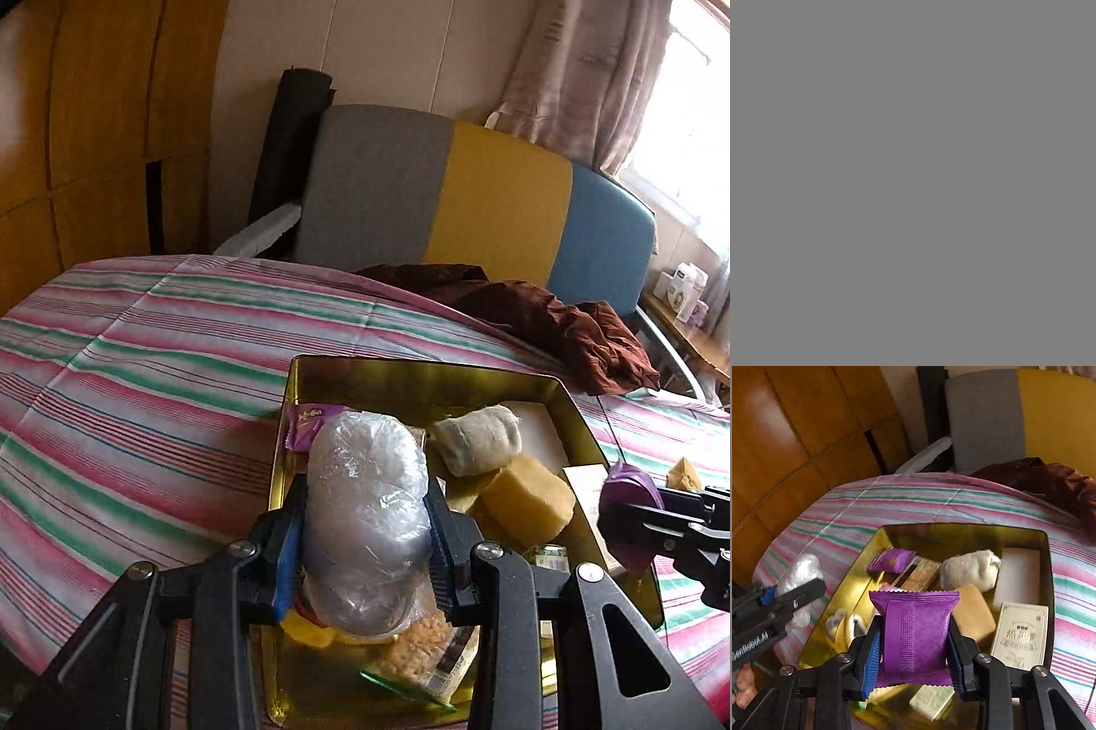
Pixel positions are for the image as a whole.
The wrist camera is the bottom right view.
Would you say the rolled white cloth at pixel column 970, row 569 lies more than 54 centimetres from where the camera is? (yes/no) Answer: no
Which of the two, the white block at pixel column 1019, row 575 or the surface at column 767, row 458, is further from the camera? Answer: the surface at column 767, row 458
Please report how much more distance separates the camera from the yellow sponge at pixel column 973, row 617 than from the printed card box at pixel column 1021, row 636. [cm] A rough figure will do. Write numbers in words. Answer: three centimetres
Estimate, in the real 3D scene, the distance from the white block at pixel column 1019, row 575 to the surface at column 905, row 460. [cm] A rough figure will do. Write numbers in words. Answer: one hundred thirty-four centimetres
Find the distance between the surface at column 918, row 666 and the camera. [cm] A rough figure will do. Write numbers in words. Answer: eight centimetres
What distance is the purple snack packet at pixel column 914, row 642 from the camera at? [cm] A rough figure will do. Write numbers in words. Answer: nine centimetres
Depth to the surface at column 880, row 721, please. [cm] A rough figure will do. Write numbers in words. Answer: fourteen centimetres
